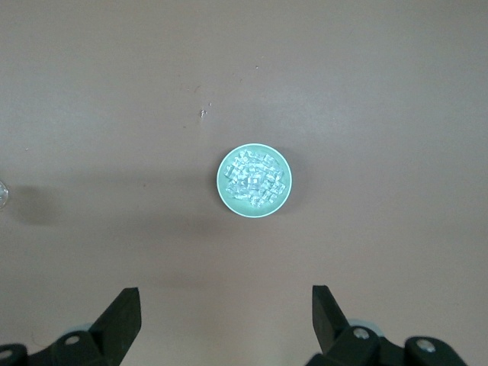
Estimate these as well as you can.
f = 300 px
Hey, how wide's the pale green bowl, in centimetres?
About 13.6 centimetres
From this vantage point, how far off is the pale green bowl, in centimetres?
About 54.4 centimetres
